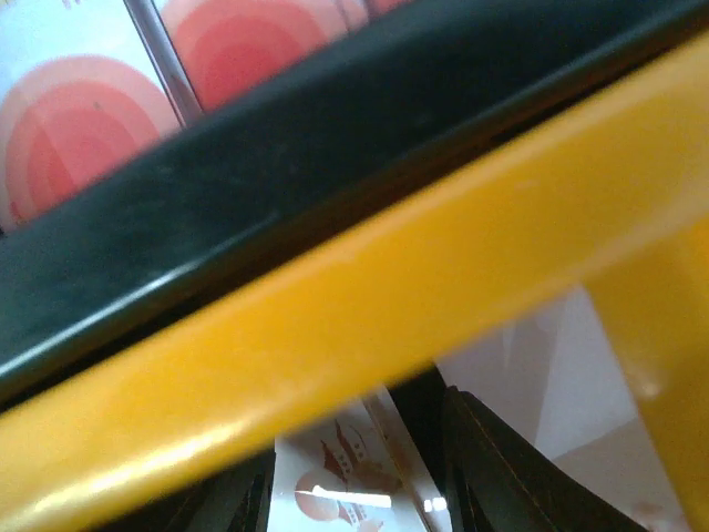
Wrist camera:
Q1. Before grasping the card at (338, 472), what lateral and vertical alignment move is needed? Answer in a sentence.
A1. Aiming the tool tip at the card at (338, 472) without moving forward requires 0.5 centimetres to the left and 1.9 centimetres down.

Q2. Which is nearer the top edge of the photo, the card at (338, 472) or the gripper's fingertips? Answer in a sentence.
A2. The gripper's fingertips are nearer the top of the photo than the card at (338, 472).

